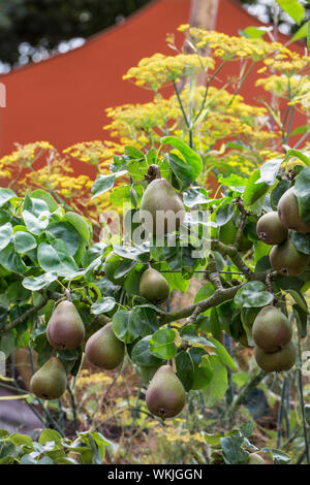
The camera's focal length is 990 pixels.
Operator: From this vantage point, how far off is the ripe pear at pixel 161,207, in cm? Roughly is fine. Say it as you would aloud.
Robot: one hundred forty centimetres
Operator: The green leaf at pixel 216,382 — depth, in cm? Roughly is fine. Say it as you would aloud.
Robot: one hundred fifty-three centimetres
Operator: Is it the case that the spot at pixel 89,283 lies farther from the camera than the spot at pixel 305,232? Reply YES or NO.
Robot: YES
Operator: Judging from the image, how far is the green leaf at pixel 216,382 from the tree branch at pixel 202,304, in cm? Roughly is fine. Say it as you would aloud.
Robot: thirteen centimetres
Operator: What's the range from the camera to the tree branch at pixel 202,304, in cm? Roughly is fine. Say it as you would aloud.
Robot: one hundred fifty-one centimetres
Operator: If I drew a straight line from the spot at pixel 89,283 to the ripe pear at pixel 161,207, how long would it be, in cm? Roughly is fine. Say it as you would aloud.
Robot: twenty-two centimetres
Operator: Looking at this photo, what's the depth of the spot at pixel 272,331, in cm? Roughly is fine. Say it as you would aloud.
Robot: one hundred thirty-five centimetres
